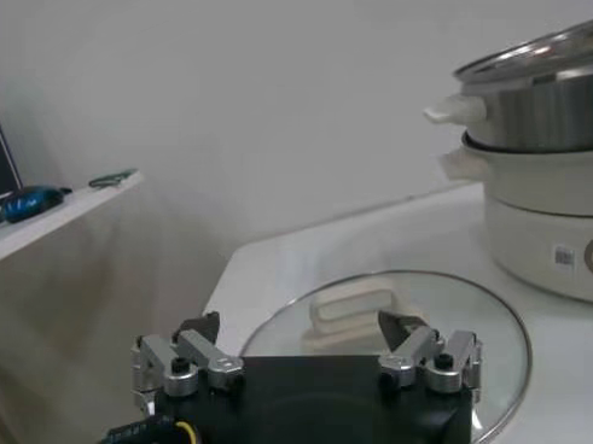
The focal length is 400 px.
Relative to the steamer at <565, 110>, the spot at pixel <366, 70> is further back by 0.372 m.
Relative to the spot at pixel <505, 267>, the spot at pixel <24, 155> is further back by 0.352 m.
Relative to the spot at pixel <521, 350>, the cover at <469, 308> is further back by 0.069 m.
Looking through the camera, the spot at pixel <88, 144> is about 0.772 m away.
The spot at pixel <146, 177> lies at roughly 0.785 m from the camera.
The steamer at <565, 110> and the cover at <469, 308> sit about 0.201 m from each other.
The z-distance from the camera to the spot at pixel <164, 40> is 0.692 m.
